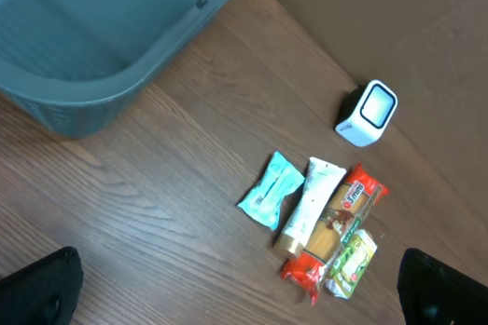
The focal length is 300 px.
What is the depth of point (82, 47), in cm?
48.1
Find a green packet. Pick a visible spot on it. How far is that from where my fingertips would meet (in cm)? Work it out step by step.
Where the fingertips would meet: pixel (233, 265), depth ≈ 9.5 cm
Green packet: pixel (350, 264), depth ≈ 58.6 cm
Ahead = object depth - fingertip depth = 58.6 - 9.5 = 49.1 cm
Right of the fingertips ≈ 22.2 cm
Down from the fingertips ≈ 17.3 cm
Distance = sqrt(ahead^2 + right^2 + down^2) = sqrt(49.1^2 + 22.2^2 + 17.3^2) = 56.6 cm
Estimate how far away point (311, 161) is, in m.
0.623
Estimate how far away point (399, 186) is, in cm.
74.2
